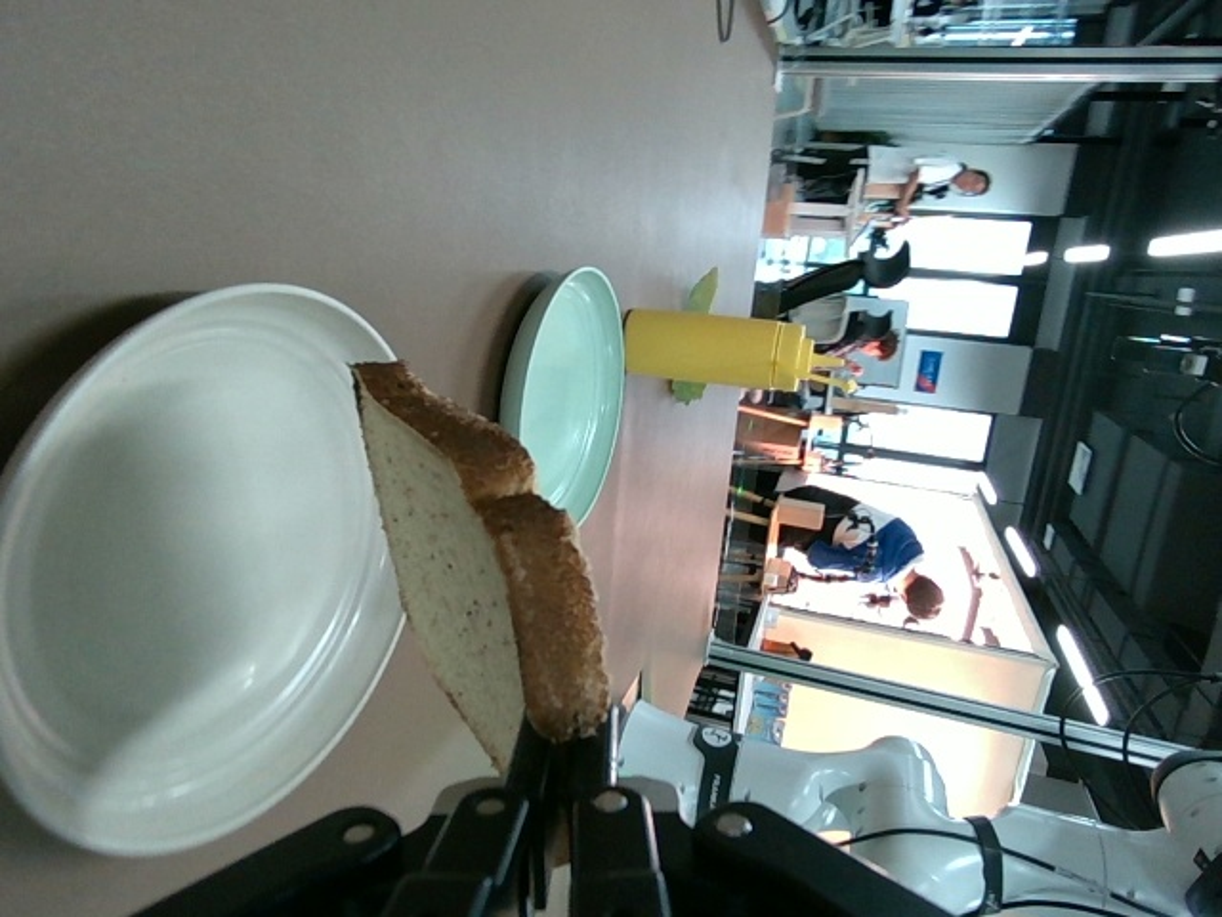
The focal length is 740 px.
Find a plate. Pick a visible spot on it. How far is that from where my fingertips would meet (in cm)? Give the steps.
Where the fingertips would meet: at (570, 746), depth ≈ 16.4 cm
Plate: at (172, 574), depth ≈ 24.4 cm
Ahead = object depth − fingertip depth = 24.4 − 16.4 = 8.0 cm
Right of the fingertips ≈ -13.7 cm
Down from the fingertips ≈ -2.7 cm
Straight-line distance = √(ahead² + right² + down²) = √(8.0² + (-13.7)² + (-2.7)²) = 16.1 cm
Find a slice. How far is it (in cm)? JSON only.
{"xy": [480, 574], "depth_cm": 15.7}
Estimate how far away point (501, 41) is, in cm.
41.8
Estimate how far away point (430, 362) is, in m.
0.400
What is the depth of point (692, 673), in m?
1.468
